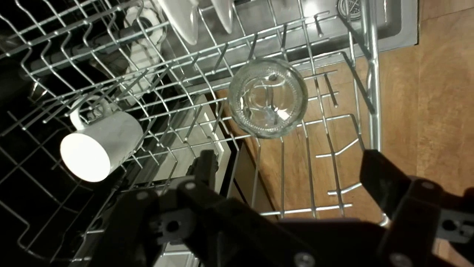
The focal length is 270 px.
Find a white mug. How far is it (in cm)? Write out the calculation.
Position in the image: (96, 148)
Opposite edges: (75, 174), (112, 112)
Span in pixels = √((112 − 75)² + (174 − 112)²) = 72 px
Physical span ≈ 11.1 cm
Distance = focal length × physical span ÷ span in pixels = 270 × 11.1 ÷ 72 = 41.6 cm
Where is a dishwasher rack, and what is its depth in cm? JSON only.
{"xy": [97, 13], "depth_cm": 37.0}
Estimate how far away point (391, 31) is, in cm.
66.0
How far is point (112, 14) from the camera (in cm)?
38.2
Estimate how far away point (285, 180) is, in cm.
139.5
